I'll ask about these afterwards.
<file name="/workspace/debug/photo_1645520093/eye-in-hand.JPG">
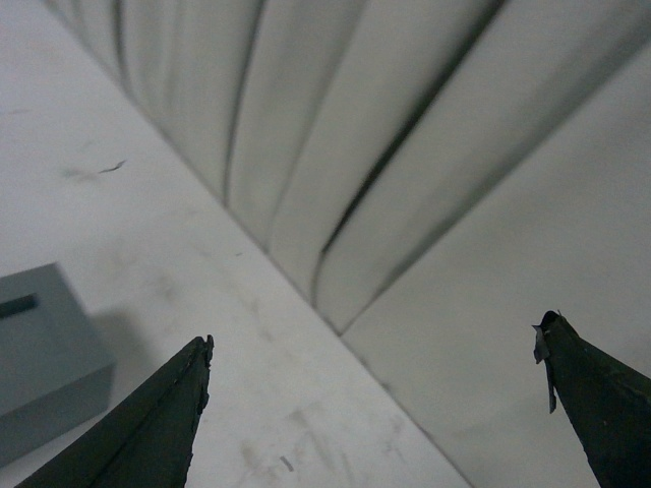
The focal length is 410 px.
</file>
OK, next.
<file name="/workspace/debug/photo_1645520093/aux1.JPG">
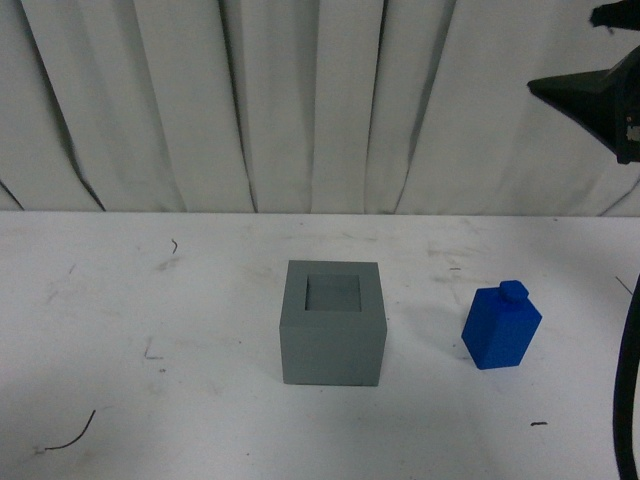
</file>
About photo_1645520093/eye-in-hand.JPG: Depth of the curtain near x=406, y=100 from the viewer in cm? Approximately 26.8 cm
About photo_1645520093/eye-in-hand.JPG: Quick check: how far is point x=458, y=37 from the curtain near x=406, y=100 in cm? Approximately 4.8 cm
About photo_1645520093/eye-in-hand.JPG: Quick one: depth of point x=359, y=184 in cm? Approximately 32.1 cm
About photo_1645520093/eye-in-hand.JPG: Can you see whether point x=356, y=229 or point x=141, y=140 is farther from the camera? Point x=141, y=140
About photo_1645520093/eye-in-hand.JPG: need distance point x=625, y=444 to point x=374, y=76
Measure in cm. Approximately 24.7 cm
